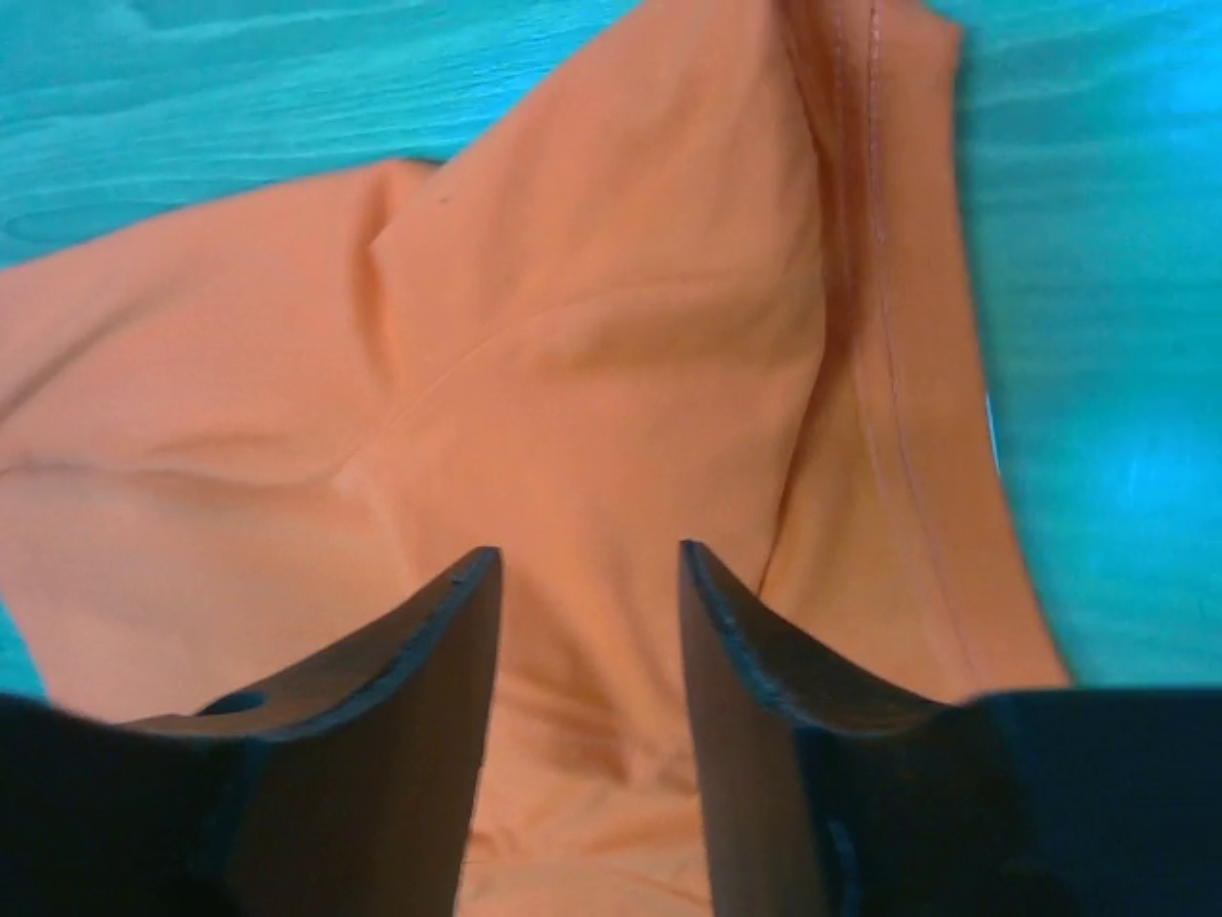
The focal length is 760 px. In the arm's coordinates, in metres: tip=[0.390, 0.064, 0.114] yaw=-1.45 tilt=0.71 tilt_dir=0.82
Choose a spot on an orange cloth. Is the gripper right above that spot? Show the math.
Orange cloth: pixel (669, 316)
Where the gripper would land: (735, 443)
Offset right in the image ~ -0.019 m
Offset up in the image ~ 0.036 m
Image right, in the arm's axes = (cos(yaw), sin(yaw)) = (cos(-1.45), sin(-1.45)) = (0.121, -0.993)
Image up, in the arm's axes = (-sin(yaw), cos(yaw)) = (0.993, 0.121)
Move = offset right * image right + offset up * image up = -0.019 * (0.121, -0.993) + 0.036 * (0.993, 0.121) = (0.033, 0.023) m
New position = tip + move = (0.390, 0.064) + (0.033, 0.023) = (0.423, 0.087) m
Length of the move = sqrt(0.033**2 + 0.023**2) = 0.040 m
Lined up (within 0.02 m)? 0.040 >= 0.02, so no
